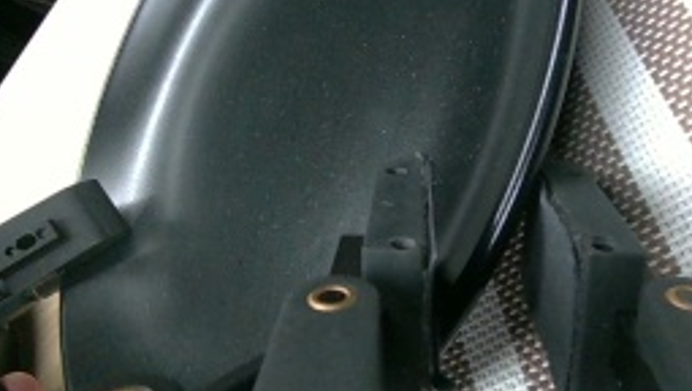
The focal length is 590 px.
Q: Give me the depth of point column 259, row 101. Roughly is fine.
A: I'd estimate 0.20 m.
Q: Could you estimate how far point column 416, row 294 is from the camera? Roughly is fine.
A: Close to 0.07 m.
Q: depth from camera for point column 400, row 365
Roughly is fine.
A: Around 0.08 m.
Q: the depth at point column 666, row 335? Roughly is fine.
A: Its depth is about 0.06 m.
Q: Quick one: depth of point column 546, row 74? Roughly is fine.
A: Looks like 0.08 m.
Q: Estimate depth: point column 394, row 278. Roughly is fine.
A: Close to 0.07 m.
Q: Distance of point column 685, row 218 from camera < 0.2 m?
A: yes
